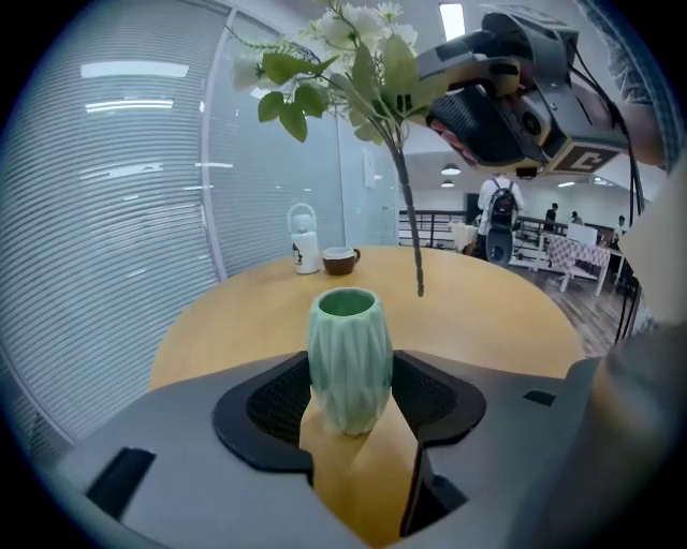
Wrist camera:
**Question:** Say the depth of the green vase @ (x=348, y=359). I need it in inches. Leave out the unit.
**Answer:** 2.8

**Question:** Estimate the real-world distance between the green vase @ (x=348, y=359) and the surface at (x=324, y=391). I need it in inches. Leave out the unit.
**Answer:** 1.1

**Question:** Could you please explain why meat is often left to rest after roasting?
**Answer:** Resting helps the meat hold on to its juices when it is cut.

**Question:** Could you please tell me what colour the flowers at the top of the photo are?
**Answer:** Mostly white

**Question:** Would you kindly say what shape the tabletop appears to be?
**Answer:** Round

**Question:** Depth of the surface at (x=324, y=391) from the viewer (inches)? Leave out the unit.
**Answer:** 3.0

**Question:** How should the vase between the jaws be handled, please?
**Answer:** Grip it gently and keep it upright

